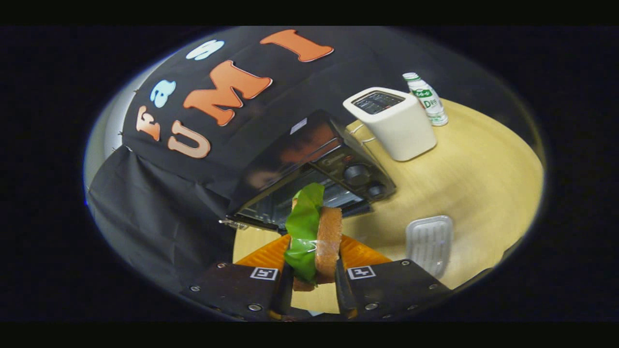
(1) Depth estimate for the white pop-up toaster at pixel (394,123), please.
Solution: About 22.3 centimetres.
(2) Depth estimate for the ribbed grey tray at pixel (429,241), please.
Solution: About 18.4 centimetres.
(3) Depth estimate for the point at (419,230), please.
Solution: About 20.6 centimetres.
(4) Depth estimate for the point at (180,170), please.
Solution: About 79.6 centimetres.
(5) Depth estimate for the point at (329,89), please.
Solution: About 50.9 centimetres.
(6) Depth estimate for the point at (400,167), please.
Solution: About 29.9 centimetres.
